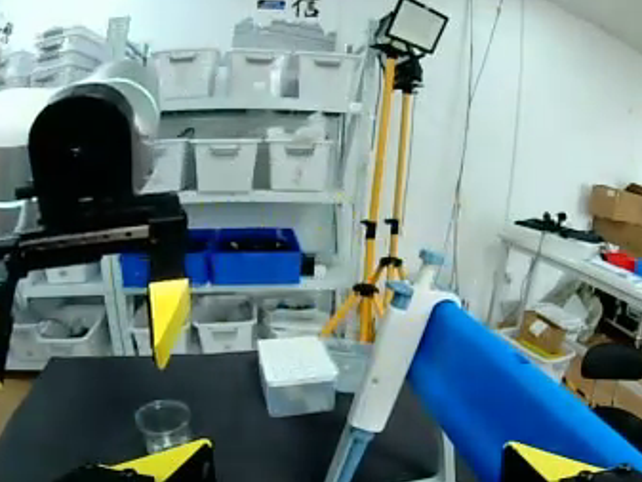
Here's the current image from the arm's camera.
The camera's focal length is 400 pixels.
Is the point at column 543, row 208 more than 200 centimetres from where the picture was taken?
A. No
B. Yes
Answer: B
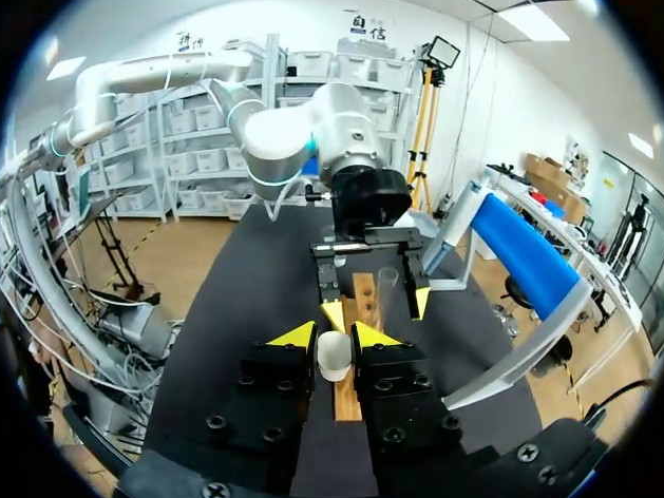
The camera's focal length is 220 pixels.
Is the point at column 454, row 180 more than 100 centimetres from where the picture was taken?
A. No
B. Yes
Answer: B
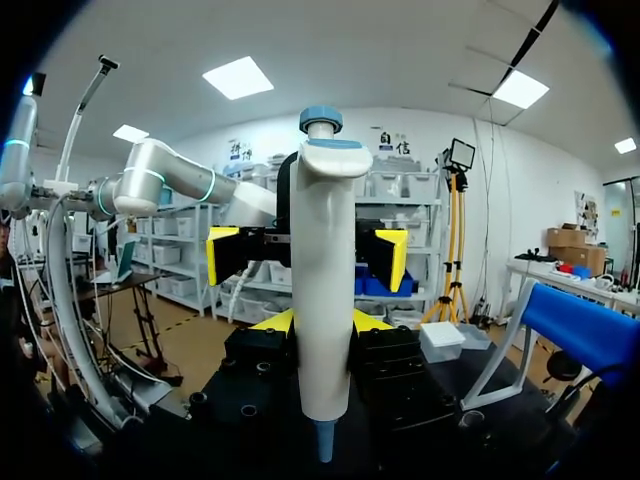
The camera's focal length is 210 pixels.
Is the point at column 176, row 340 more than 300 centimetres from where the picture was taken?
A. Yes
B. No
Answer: B
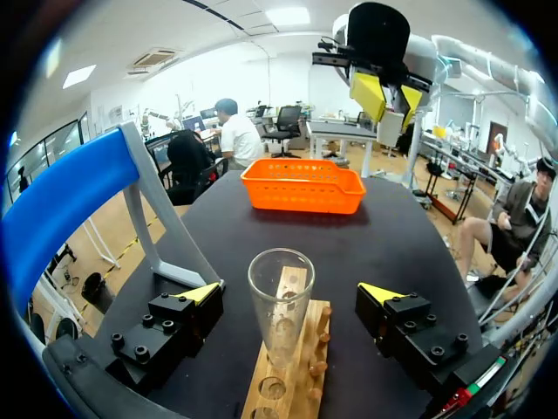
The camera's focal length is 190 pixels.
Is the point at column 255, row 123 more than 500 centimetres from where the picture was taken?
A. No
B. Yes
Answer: A
